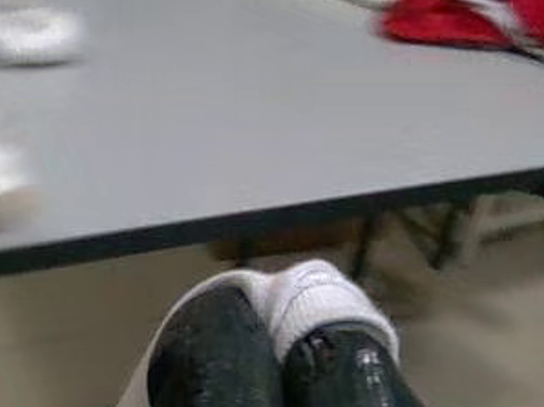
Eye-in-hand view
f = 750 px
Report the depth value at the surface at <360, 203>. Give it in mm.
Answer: 437 mm
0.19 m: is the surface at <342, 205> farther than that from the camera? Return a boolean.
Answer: True
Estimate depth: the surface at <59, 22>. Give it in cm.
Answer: 58.4 cm
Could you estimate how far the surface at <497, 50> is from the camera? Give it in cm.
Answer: 83.1 cm
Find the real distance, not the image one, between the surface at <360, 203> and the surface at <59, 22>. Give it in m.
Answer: 0.297 m
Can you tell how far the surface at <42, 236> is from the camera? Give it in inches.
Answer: 13.1 in
